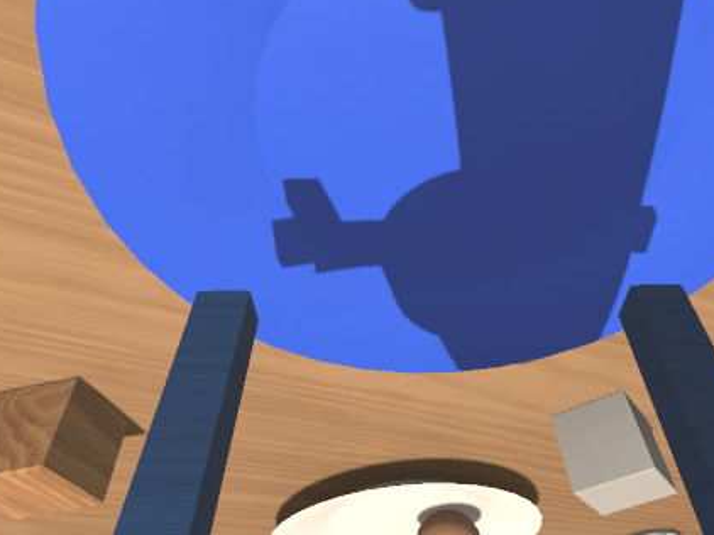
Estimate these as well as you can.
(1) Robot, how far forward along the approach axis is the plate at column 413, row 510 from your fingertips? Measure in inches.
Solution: Looks like 3 inches.
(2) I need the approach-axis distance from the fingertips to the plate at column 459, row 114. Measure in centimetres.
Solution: Still 7 centimetres.
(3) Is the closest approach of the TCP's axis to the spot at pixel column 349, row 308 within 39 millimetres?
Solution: No
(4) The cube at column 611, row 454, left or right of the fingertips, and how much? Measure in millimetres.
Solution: My estimate is 104 millimetres to the right.
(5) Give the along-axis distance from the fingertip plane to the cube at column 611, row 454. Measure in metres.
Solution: Roughly 0.05 metres ahead of the tips.
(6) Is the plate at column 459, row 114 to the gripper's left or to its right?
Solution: Right, no doubt.
